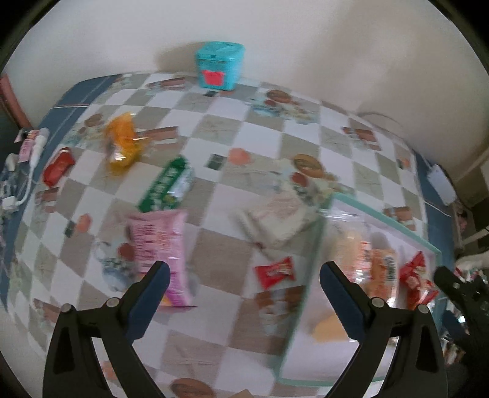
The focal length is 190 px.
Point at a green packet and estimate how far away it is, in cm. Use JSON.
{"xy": [168, 185], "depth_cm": 18.2}
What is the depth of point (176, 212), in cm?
17.1
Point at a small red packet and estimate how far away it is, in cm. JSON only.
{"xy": [275, 272], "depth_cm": 19.2}
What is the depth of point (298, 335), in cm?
17.1
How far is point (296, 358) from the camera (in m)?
0.159
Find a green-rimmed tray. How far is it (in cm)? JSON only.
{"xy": [327, 242], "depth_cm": 18.4}
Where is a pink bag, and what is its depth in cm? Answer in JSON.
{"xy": [160, 245], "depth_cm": 15.4}
